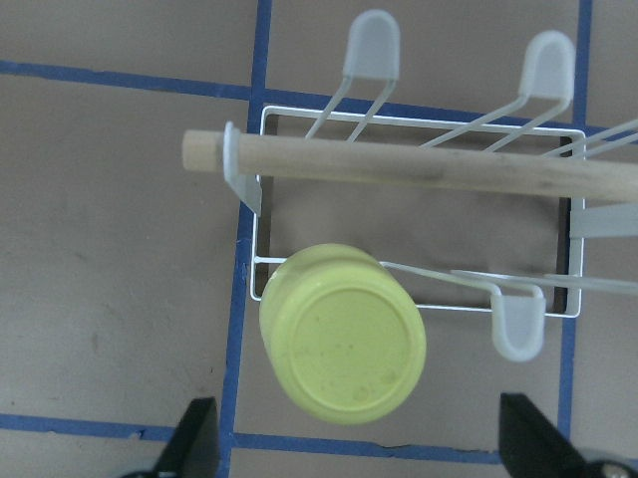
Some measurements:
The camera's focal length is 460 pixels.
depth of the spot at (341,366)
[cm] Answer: Roughly 16.4 cm.
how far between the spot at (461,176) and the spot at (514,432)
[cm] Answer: Roughly 8.0 cm.
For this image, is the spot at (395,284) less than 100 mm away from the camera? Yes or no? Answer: No.
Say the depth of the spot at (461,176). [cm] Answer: Roughly 15.3 cm.
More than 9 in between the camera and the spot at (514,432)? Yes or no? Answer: No.
